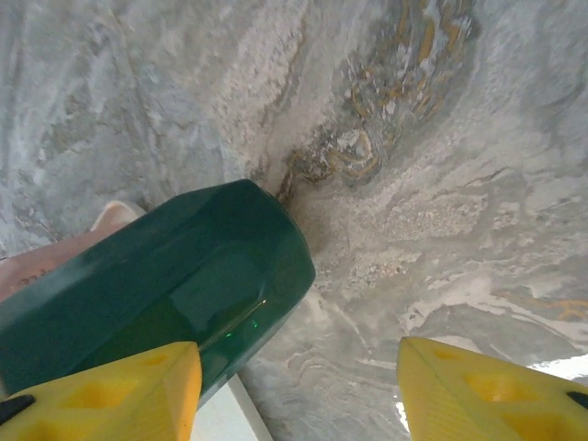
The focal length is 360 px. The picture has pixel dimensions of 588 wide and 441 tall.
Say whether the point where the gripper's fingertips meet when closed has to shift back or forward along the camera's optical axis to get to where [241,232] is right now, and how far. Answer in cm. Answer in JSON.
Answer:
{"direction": "forward", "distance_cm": 4.6}

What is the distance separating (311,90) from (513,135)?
0.283 ft

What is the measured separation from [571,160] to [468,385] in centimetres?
9.3

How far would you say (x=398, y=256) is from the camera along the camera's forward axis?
0.528ft

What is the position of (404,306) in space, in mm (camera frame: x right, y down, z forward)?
(50, 39, 164)

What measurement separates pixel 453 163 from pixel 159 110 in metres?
0.186

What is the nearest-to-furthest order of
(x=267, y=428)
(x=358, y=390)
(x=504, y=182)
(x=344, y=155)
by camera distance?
(x=504, y=182) → (x=344, y=155) → (x=358, y=390) → (x=267, y=428)

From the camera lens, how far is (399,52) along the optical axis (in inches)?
5.52

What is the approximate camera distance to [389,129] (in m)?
0.150

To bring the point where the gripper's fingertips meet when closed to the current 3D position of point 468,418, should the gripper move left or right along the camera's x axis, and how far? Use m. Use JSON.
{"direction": "right", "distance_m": 0.027}

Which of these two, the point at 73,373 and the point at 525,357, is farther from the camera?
the point at 525,357

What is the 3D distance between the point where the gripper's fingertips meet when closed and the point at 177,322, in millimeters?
51

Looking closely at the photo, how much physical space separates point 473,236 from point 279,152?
0.326ft

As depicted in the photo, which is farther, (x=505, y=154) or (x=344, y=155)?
(x=344, y=155)

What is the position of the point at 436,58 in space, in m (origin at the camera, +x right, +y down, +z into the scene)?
(0.053, -0.061, 0.133)

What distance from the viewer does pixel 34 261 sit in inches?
8.69

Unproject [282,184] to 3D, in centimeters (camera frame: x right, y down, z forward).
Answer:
(-0.7, -1.9, 18.9)

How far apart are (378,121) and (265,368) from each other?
0.555 feet

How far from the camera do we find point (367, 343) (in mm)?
182

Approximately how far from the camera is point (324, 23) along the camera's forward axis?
155mm

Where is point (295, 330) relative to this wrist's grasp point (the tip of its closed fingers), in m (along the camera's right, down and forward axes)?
(-0.001, 0.028, 0.116)

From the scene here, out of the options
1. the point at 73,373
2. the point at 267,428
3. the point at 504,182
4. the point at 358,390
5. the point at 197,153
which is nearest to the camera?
the point at 73,373

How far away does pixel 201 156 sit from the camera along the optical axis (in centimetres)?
22.1

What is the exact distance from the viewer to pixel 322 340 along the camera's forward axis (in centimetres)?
19.9

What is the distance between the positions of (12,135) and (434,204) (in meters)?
0.455

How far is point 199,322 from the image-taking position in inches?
4.97
